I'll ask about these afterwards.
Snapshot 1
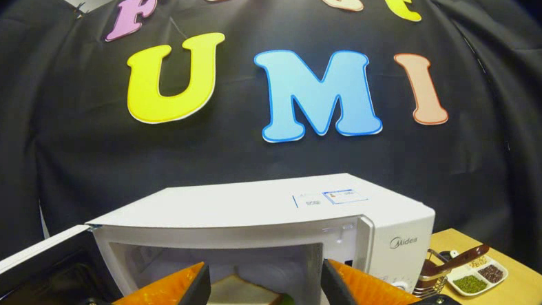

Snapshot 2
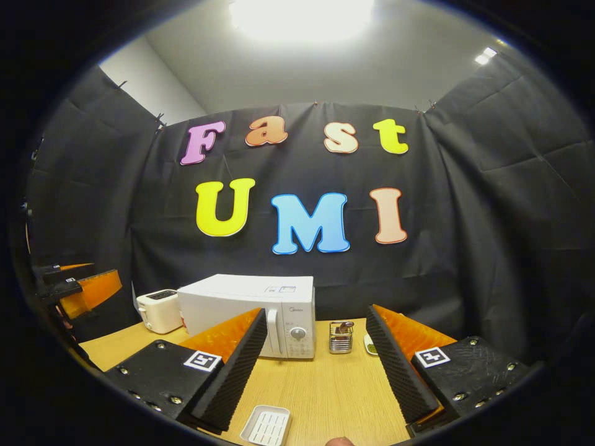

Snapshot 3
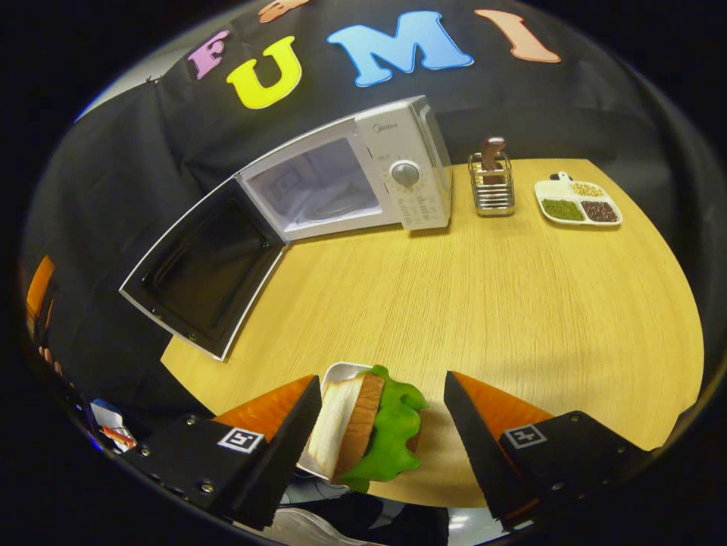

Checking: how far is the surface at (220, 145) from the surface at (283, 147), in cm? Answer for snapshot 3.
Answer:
66.8
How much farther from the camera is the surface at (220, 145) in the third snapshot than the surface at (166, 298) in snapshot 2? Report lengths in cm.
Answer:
12.2
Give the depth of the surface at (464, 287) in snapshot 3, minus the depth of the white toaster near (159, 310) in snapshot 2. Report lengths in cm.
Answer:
-23.6
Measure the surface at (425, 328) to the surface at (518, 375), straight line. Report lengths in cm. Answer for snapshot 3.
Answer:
13.4
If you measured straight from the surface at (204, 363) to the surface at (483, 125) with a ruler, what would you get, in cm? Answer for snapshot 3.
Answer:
96.2
